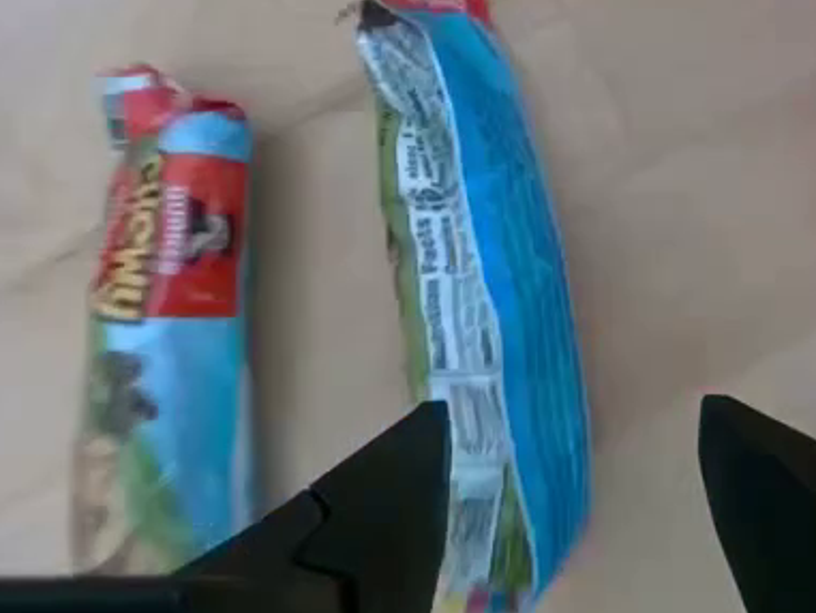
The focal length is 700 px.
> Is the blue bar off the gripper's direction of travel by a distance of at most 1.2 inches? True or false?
True
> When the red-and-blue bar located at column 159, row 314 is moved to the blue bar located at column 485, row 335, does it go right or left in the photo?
Right
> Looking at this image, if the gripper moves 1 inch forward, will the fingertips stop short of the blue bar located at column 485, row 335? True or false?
False
